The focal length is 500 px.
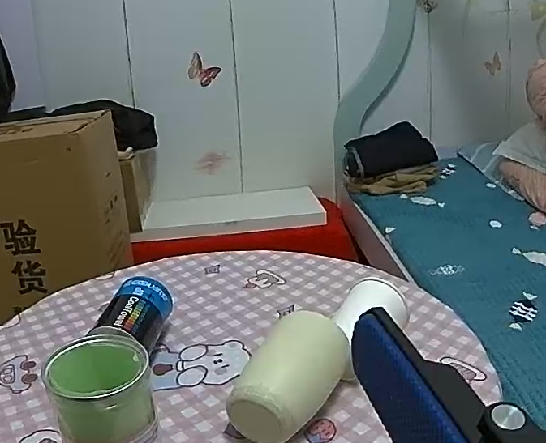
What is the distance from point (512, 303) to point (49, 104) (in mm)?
1705

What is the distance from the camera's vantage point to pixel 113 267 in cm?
132.4

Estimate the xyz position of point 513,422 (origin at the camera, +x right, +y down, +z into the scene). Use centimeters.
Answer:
(4.5, 3.6, 7.8)

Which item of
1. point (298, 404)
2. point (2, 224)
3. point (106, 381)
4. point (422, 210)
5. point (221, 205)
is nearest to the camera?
point (106, 381)

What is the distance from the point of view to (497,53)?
1.91m

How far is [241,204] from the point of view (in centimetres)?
186.4

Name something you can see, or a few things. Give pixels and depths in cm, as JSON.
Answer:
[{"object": "dark blue can", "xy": [136, 313], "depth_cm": 48.5}]

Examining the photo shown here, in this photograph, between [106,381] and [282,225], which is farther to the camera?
[282,225]

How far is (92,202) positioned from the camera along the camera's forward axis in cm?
121.0

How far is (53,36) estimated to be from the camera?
5.488 ft

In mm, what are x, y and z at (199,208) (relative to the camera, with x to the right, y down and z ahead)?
(-269, -48, 1843)

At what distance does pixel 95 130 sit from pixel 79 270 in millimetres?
383

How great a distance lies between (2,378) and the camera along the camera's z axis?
461 mm

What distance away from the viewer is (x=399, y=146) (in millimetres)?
1743

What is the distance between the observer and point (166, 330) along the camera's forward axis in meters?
0.56

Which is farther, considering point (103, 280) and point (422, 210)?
point (422, 210)

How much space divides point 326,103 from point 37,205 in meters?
1.17

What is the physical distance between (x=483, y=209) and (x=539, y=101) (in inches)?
17.07
